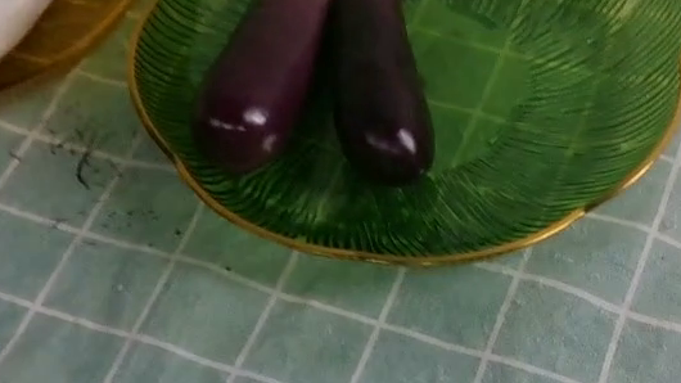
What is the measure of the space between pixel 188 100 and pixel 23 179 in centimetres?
8.4

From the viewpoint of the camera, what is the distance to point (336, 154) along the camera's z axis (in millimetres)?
536

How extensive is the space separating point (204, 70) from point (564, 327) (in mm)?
206

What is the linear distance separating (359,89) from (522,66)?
0.094m

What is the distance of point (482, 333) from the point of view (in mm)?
476

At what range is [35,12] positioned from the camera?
58.8 cm

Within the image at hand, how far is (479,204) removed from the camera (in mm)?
511

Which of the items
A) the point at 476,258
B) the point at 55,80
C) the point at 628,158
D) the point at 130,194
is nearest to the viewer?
the point at 476,258

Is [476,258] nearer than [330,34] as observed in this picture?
Yes

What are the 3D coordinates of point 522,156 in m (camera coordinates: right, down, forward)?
(0.082, -0.016, 0.525)

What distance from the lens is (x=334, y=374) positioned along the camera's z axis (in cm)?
47.3

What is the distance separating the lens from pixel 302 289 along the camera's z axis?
49.8 centimetres

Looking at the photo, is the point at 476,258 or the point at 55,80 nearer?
the point at 476,258

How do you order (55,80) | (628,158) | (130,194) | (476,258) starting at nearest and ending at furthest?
(476,258)
(628,158)
(130,194)
(55,80)

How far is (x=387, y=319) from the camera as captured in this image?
485 millimetres

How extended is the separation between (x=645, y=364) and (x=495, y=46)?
18.1 centimetres

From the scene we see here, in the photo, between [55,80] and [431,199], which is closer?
[431,199]

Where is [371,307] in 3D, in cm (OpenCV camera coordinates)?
(1.3, 4.9, 48.9)

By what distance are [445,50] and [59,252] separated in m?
0.202

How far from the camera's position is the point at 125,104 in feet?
1.856

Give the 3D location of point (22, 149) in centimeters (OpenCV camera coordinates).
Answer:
(-14.5, -1.8, 55.7)

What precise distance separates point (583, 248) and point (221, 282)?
15.6cm

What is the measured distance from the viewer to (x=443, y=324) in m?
0.481
